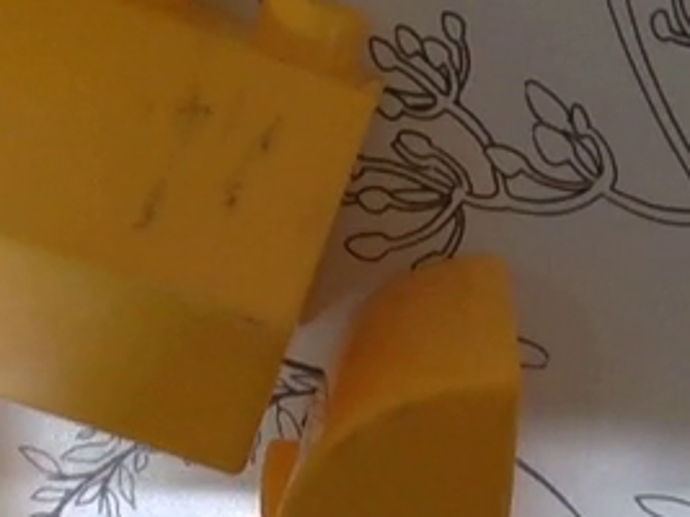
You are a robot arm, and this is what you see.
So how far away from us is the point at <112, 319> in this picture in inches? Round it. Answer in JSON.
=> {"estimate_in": 3}
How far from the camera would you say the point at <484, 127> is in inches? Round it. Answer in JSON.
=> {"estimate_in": 4}
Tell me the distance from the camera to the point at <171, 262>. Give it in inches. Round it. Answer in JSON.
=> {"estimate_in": 3}
